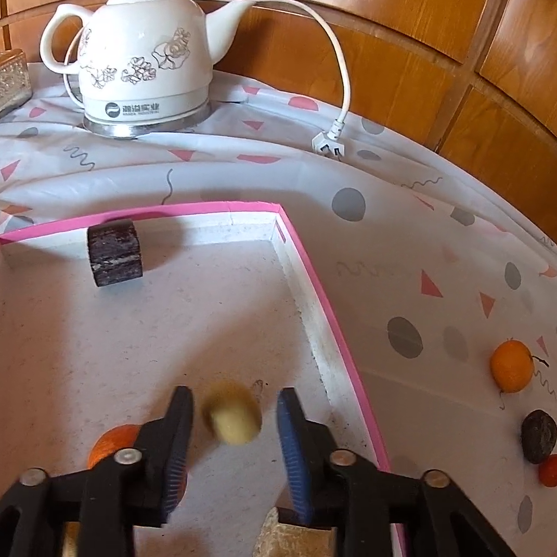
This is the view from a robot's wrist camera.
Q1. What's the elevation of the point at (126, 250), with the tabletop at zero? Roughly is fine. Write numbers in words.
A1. three centimetres

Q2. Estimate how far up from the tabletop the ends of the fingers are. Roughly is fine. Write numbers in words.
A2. two centimetres

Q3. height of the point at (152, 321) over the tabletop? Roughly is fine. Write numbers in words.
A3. zero centimetres

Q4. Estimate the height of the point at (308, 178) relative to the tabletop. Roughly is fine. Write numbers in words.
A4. two centimetres

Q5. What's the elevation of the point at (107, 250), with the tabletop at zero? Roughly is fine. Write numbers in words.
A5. three centimetres

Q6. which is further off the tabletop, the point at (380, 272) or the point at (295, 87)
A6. the point at (295, 87)

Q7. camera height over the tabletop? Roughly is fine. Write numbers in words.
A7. fifteen centimetres

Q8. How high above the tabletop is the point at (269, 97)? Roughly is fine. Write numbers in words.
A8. two centimetres

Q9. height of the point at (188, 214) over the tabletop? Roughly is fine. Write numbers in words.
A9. two centimetres

